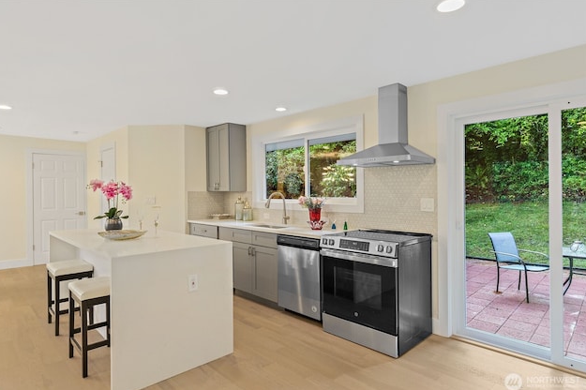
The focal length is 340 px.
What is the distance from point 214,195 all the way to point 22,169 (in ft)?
11.8

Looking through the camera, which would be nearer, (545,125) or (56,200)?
(545,125)

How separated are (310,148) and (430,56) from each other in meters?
2.08

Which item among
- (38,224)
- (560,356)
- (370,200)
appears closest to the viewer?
(560,356)

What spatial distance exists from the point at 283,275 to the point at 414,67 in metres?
2.38

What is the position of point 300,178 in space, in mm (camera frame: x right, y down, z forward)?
(100, -220, 4634)

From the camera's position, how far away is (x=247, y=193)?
5.22 metres

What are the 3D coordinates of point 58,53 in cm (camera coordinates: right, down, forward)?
(-174, -105, 255)

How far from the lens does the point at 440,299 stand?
123 inches

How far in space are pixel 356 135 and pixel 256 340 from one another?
233 cm

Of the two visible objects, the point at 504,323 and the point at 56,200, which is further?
the point at 56,200

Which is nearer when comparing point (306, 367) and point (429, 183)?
point (306, 367)

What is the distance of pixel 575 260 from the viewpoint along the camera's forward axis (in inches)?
101

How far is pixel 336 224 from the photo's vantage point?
13.2 feet

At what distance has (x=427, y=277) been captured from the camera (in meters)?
3.13

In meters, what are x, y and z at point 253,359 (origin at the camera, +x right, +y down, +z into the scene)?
(-0.31, 1.30, 2.71)

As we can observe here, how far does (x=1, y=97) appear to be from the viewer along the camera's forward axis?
11.9 feet

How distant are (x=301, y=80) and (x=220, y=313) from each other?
7.10ft

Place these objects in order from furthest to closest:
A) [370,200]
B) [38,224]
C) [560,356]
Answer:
[38,224], [370,200], [560,356]

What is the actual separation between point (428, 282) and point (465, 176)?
40.4 inches

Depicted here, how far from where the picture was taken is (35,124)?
505 centimetres

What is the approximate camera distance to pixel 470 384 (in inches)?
91.9

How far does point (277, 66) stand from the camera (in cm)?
285
